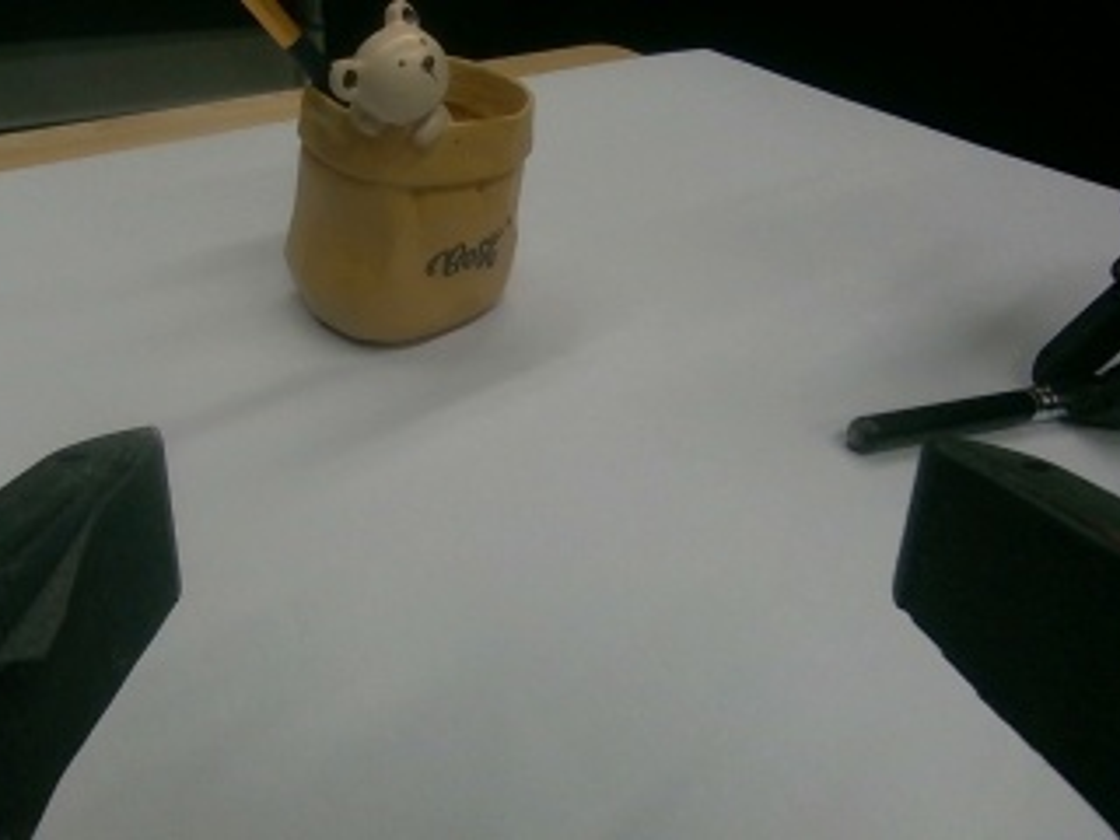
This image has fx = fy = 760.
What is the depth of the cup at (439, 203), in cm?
25.9
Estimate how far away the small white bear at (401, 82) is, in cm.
20.3
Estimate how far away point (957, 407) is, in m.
0.260
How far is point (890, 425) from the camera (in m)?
0.250
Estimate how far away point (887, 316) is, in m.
0.323
